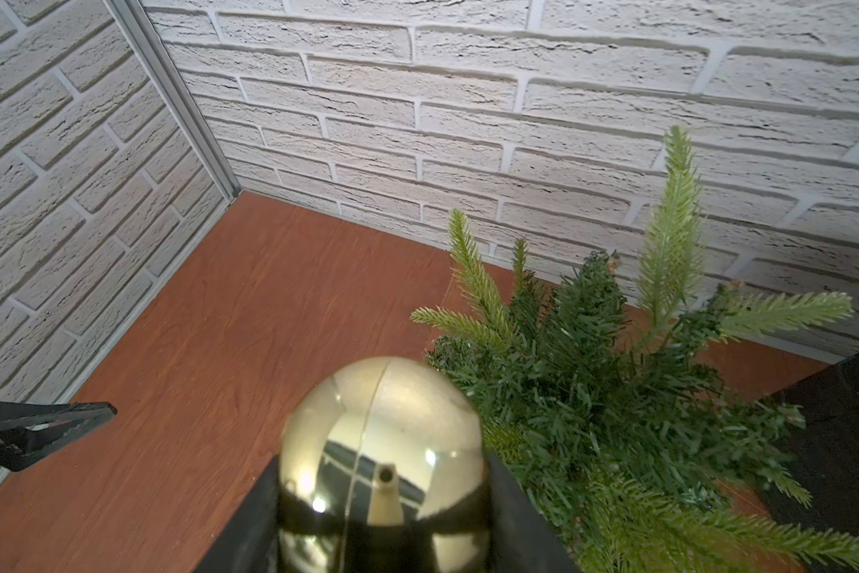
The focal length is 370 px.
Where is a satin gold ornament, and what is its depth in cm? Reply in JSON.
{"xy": [384, 478], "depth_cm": 7.0}
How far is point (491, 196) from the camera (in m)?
0.564
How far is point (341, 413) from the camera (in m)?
0.077
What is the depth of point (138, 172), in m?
0.644
